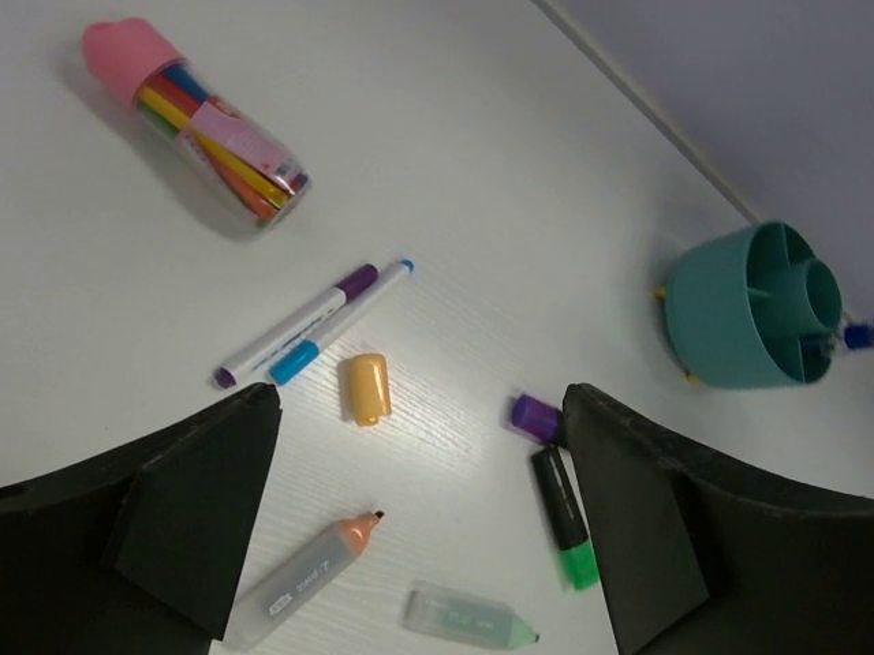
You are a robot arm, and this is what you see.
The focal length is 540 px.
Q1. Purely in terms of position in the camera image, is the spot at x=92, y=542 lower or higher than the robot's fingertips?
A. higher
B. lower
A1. B

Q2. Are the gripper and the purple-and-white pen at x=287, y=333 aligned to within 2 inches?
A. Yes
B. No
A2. B

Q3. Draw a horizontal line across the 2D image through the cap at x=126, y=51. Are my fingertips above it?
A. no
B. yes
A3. A

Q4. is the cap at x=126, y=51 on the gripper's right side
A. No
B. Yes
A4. A

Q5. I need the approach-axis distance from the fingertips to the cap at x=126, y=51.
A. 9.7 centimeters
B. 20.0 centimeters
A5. B

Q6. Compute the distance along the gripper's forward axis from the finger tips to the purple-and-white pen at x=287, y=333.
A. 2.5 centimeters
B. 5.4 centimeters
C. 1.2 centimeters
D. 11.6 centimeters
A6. D

